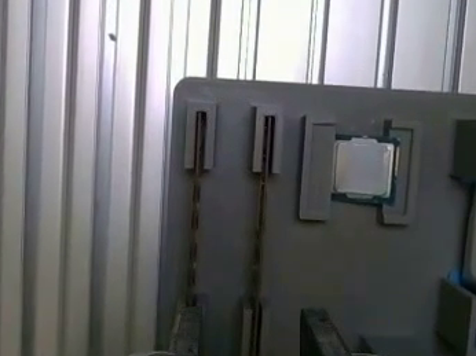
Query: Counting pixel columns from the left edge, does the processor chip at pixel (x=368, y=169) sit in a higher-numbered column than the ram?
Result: yes
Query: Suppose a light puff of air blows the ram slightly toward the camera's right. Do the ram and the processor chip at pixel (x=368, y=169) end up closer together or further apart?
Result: closer together
